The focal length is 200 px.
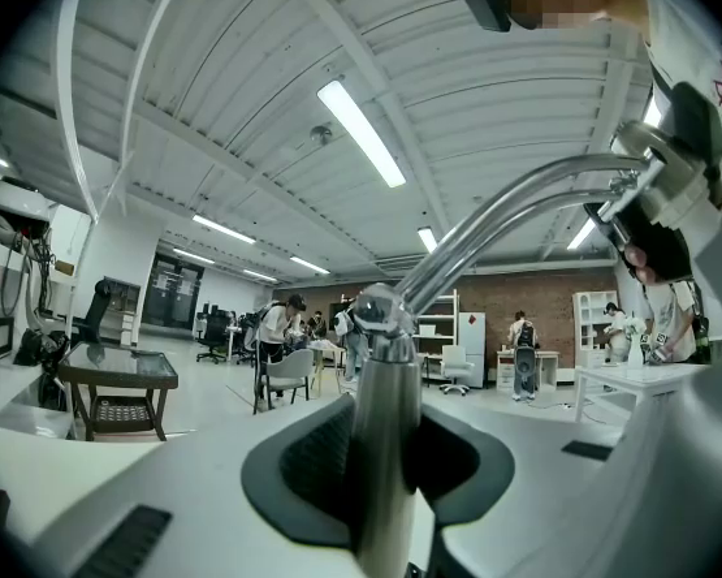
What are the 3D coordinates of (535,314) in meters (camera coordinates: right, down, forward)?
(3.803, 0.537, 3.384)

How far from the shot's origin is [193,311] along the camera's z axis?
4.177m

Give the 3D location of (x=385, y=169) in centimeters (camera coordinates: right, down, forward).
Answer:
(22.9, -115.0, 172.1)

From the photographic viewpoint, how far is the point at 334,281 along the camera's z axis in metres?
5.231

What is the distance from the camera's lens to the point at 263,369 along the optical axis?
1.635 meters

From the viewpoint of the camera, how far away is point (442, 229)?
9.704 feet

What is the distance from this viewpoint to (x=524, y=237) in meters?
3.058

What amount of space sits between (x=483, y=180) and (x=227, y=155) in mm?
3167

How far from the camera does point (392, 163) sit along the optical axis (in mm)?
1643

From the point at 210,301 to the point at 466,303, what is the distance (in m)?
6.225

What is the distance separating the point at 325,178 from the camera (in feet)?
7.945

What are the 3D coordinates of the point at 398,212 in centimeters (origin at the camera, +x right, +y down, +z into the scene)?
(60.3, -124.0, 303.4)

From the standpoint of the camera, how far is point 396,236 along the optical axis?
3786mm

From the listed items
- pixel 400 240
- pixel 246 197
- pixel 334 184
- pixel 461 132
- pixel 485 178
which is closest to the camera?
pixel 461 132

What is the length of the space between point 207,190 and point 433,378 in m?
5.376

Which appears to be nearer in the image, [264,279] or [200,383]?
[200,383]

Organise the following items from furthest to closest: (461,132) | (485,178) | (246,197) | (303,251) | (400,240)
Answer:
1. (303,251)
2. (400,240)
3. (246,197)
4. (485,178)
5. (461,132)

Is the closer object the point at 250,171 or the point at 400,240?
the point at 250,171

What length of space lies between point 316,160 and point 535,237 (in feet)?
13.278

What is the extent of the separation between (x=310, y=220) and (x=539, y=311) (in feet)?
16.405

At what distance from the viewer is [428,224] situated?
325.4cm

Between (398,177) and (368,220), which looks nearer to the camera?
(398,177)

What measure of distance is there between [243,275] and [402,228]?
422.8cm
